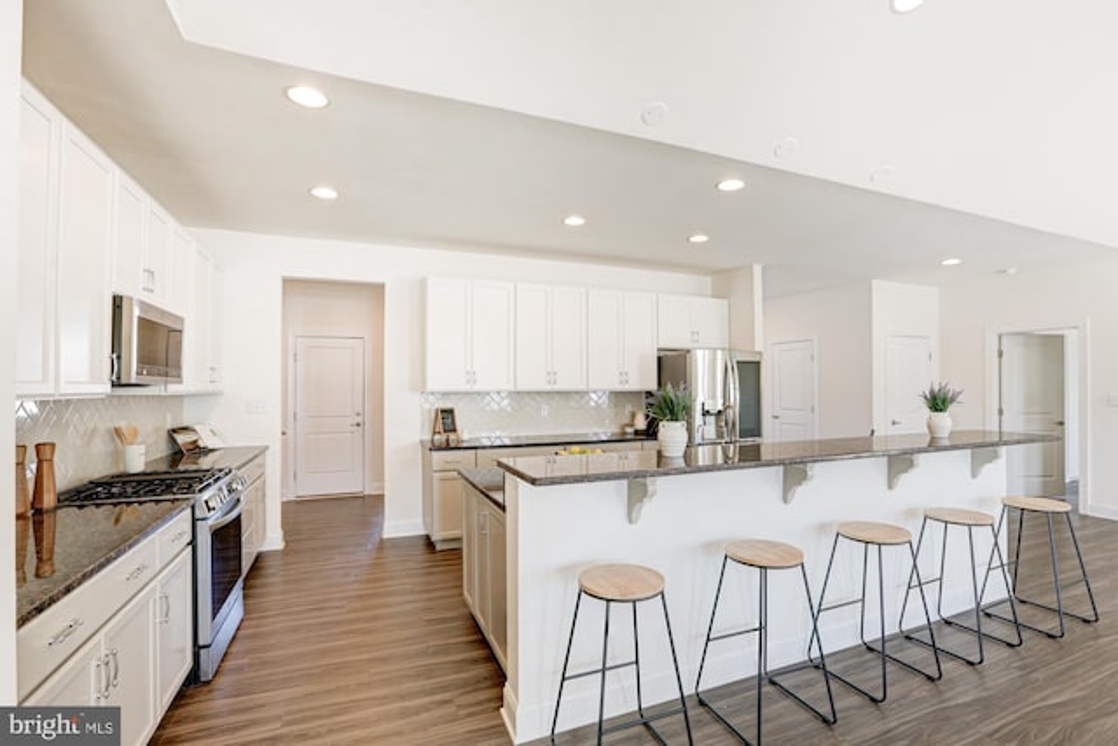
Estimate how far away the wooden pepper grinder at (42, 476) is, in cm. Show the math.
Opposite edges: (44, 442), (44, 510)
Physical span ≈ 28.1 cm
Span in the image = 510 − 442 = 68 px
Focal length ≈ 500 px
Distance from the camera = focal length × physical span ÷ span in the image = 500 × 28.1 ÷ 68 = 206.6 cm
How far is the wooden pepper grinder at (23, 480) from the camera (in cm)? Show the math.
Opposite edges: (22, 444), (22, 517)
Physical span ≈ 28.5 cm
Span in the image = 517 − 444 = 73 px
Distance from the camera = focal length × physical span ÷ span in the image = 500 × 28.5 ÷ 73 = 195.2 cm
